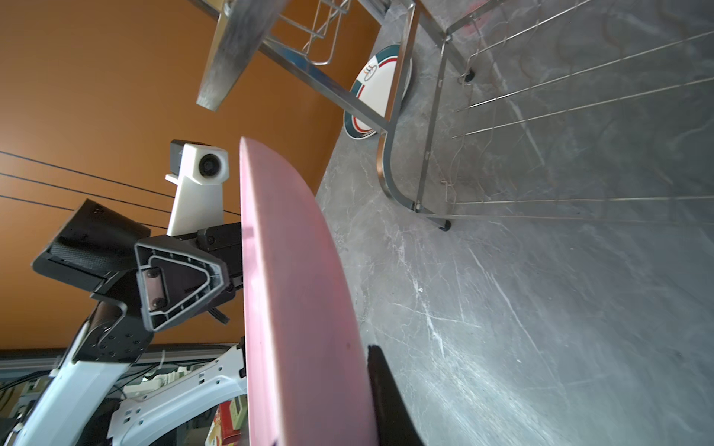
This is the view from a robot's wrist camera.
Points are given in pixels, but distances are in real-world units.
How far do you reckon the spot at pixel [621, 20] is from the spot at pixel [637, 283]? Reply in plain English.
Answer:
25.9 centimeters or so.
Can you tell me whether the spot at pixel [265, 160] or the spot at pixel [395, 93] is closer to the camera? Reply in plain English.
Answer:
Should be the spot at pixel [265, 160].
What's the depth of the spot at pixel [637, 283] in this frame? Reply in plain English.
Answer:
The spot at pixel [637, 283] sits about 21.7 centimeters away.
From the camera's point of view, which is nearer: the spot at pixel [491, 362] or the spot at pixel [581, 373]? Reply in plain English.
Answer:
The spot at pixel [581, 373] is closest.
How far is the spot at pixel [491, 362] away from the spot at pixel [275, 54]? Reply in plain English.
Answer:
Straight line: 36.5 centimeters.
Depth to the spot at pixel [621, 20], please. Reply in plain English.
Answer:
That's 26.8 centimeters.
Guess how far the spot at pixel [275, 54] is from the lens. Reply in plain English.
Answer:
I'd say 20.2 centimeters.
